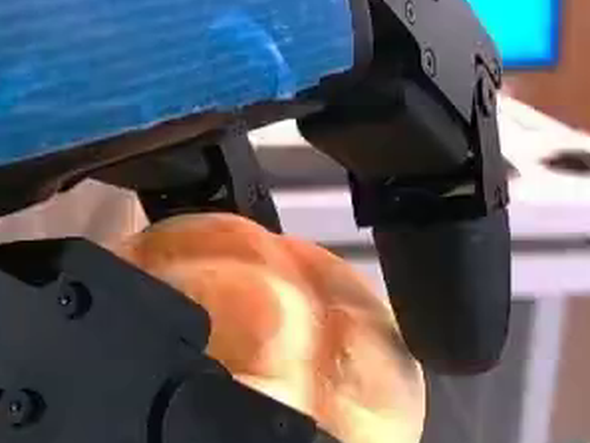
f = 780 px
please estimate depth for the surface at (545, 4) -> 1.123 metres.
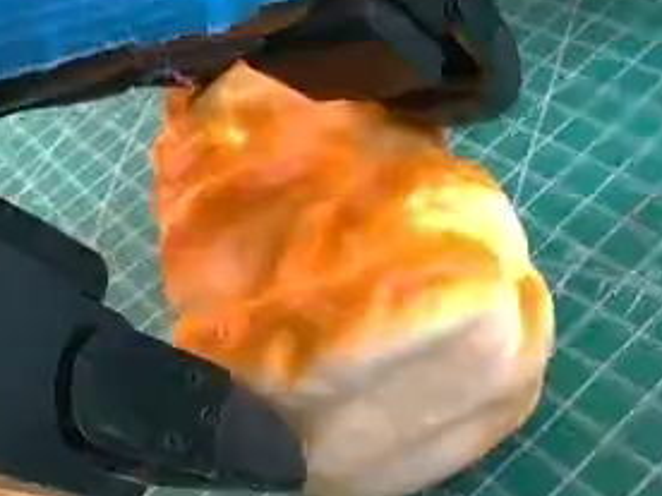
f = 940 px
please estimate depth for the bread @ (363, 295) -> 0.138 metres.
